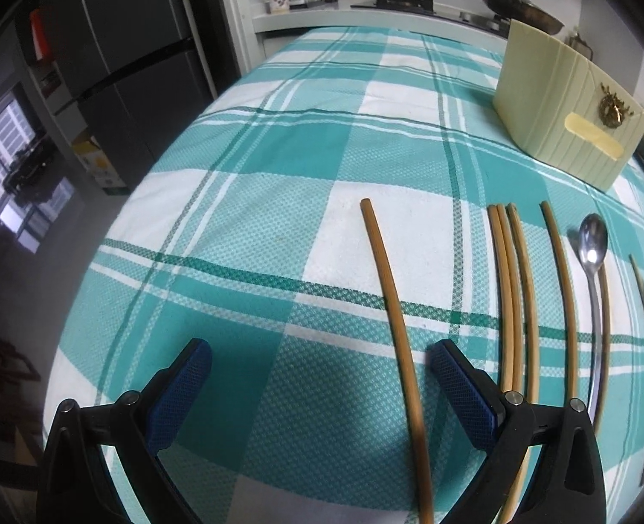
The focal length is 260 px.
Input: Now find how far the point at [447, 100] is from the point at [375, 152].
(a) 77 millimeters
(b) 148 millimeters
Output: b
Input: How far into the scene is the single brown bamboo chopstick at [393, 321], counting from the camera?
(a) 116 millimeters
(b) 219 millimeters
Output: a
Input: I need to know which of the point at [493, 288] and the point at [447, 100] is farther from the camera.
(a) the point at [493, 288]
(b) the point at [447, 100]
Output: b
